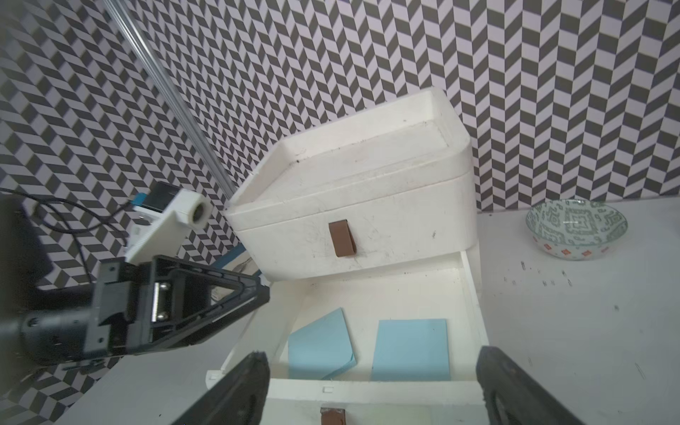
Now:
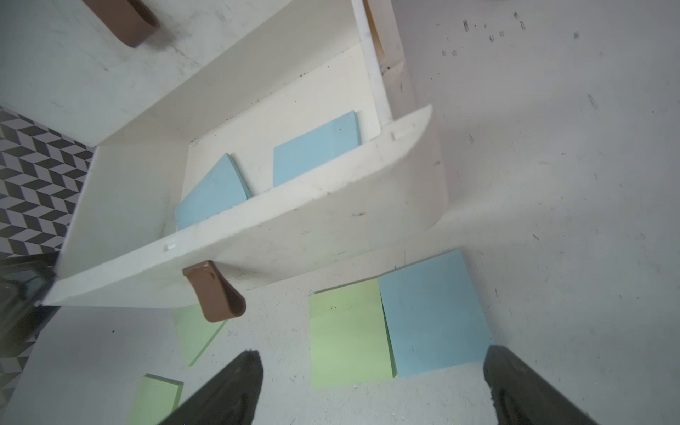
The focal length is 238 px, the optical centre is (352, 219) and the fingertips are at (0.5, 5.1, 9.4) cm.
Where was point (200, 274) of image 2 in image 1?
[333, 417]
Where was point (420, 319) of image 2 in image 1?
out of view
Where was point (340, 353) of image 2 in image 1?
out of view
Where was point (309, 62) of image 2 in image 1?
[412, 268]
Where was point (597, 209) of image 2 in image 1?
out of view
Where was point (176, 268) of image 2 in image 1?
[320, 405]
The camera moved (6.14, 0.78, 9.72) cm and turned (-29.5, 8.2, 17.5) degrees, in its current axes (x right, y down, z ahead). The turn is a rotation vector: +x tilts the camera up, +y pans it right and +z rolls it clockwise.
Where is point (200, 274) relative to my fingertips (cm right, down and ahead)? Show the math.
Match in image 1: (333, 417)
Lens distortion: small
Corrected for the turn = (333, 417) rotated by (29.5, -8.2, -17.5) degrees = (338, 266)
Shift in x = 338 - 200 = 138 px
Pixels from centre = 338 - 352 = -14 px
Depth = (focal length * move right - pixels from centre * move ahead) / shift = (238 * 6.14 - (-14) * 9.72) / 138 = (1461.32 - (-136.08)) / 138 = 1597.4 / 138 = 11.6 cm
Right of the camera: about -7.4 cm
Down from the camera: about 2.5 cm
From the fingertips = (right, down, depth) - fingertips = (-7.4, 2.5, 11.6) - (0.5, 5.1, 9.4) = (-7.9, -2.6, 2.2) cm
If I closed now, would that point be between the fingertips? no
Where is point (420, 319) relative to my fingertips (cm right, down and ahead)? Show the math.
Match in image 1: out of view, so can't triangulate
Estimated depth: about 19.3 cm
Right of the camera: about 5.5 cm
Down from the camera: about 7.5 cm
From the fingertips = (right, down, depth) - fingertips = (5.5, 7.5, 19.3) - (0.5, 5.1, 9.4) = (5.0, 2.4, 9.9) cm
If I closed now, would that point be between the fingertips? no
